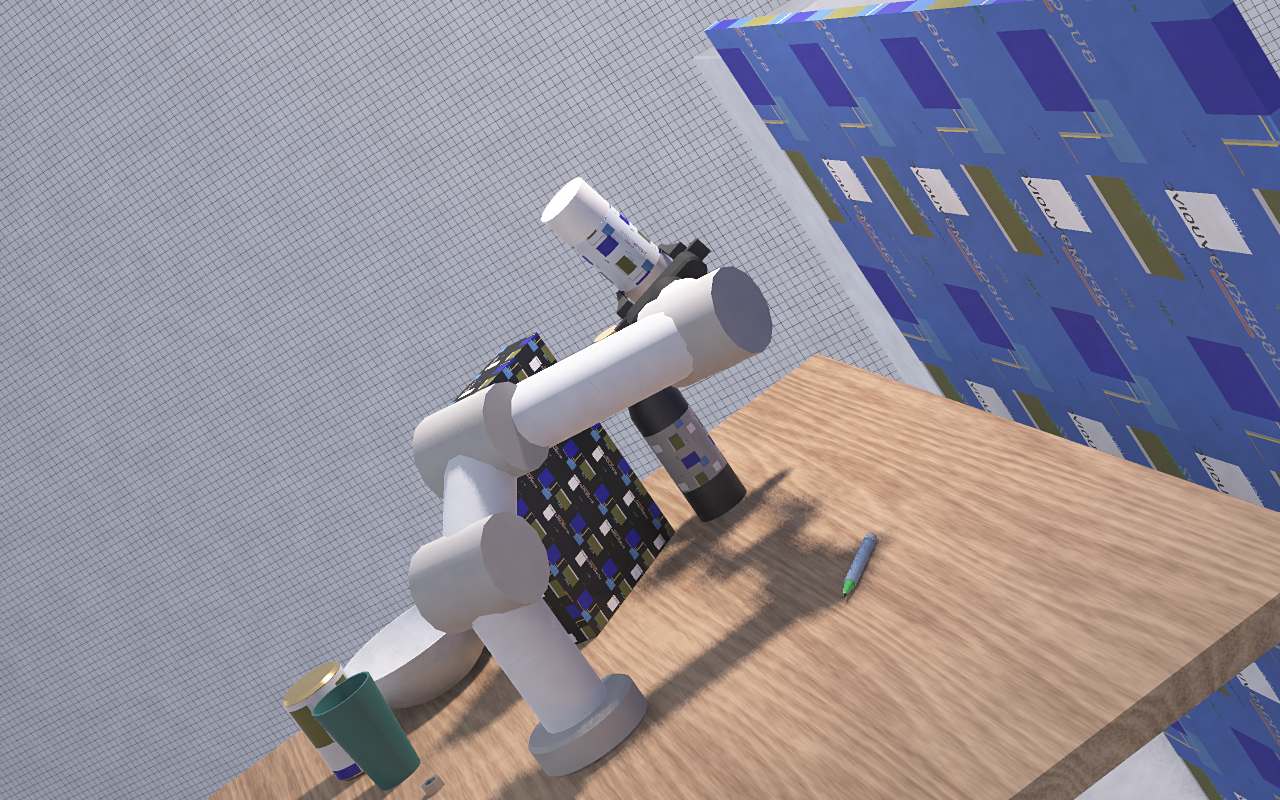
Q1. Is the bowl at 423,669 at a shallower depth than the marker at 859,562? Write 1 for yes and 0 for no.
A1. 0

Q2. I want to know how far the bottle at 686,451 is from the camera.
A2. Estimated at 2.76 meters.

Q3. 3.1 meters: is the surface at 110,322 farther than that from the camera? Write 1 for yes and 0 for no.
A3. 1

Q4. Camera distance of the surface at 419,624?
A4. About 2.94 meters.

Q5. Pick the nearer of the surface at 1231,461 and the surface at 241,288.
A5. The surface at 1231,461 is closest.

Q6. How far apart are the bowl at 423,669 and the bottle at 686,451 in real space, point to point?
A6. ~0.37 meters

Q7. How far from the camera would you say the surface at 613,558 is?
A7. Close to 2.74 meters.

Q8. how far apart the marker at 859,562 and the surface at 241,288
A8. roughly 3.34 meters

